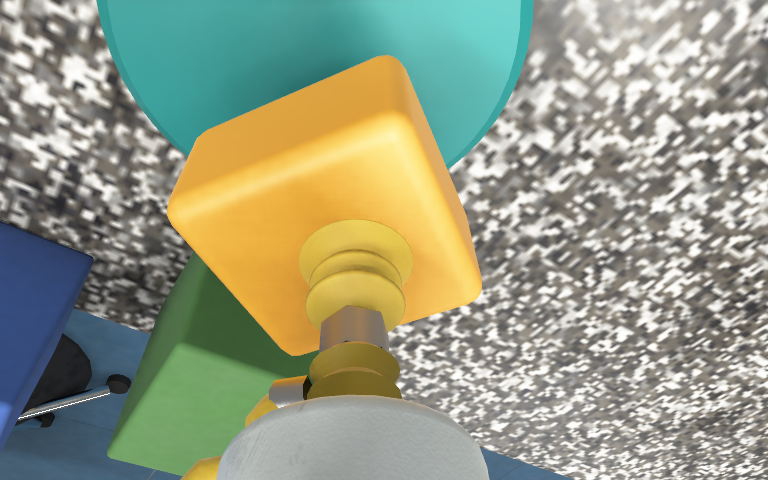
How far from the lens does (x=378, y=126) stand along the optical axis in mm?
99

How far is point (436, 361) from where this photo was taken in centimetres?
34.6

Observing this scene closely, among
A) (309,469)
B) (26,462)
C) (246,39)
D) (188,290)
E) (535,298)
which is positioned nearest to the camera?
(309,469)

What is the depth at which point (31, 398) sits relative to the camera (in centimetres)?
150.7

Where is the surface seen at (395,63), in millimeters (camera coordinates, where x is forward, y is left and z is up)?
(118, -2, 38)

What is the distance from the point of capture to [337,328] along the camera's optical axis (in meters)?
0.098

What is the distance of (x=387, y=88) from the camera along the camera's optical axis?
10.7 centimetres

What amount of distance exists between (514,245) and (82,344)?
1.638 meters

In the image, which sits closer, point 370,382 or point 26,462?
point 370,382

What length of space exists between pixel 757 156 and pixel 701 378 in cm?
18.0

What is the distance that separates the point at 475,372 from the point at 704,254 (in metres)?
0.151

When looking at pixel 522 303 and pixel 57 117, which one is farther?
pixel 522 303

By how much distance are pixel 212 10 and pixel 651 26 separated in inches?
6.50

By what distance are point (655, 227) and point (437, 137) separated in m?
0.157

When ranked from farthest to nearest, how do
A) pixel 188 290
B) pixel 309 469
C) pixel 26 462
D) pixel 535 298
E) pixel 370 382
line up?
pixel 26 462 > pixel 535 298 > pixel 188 290 > pixel 370 382 > pixel 309 469

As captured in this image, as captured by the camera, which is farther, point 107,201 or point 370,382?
point 107,201

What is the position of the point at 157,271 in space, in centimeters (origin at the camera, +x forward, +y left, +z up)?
(28.7, 12.0, -1.7)

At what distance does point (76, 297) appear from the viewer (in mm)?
278

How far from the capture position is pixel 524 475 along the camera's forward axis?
7.207 ft

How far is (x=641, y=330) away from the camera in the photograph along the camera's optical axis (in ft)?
1.091

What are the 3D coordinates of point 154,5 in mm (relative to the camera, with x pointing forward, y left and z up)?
(154, 65, 67)

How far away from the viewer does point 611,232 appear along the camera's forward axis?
0.921 ft

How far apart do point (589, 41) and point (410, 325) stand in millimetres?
180
